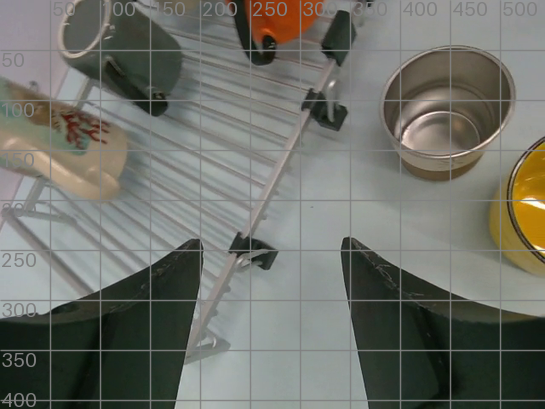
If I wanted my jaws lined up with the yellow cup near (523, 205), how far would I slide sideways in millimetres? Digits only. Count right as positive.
189
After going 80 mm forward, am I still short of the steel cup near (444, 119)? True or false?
True.
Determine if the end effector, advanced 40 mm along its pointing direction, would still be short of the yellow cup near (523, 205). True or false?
True.
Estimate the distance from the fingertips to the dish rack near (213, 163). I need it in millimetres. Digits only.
246
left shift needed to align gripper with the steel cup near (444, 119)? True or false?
False.
